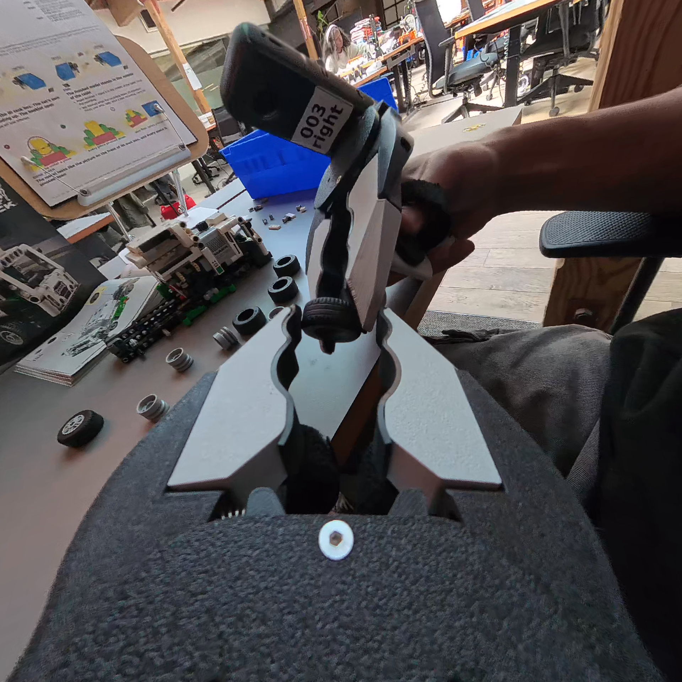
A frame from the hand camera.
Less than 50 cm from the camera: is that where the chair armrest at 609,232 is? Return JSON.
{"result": true}
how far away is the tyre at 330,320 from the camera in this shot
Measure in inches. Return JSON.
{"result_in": 5.2}
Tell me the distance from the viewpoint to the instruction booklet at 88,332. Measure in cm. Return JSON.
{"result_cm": 39.7}
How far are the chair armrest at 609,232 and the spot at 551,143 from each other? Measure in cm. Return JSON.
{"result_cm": 11.7}
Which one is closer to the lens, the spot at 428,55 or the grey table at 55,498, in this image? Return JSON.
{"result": "grey table at 55,498"}
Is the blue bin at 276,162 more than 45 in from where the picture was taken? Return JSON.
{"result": false}
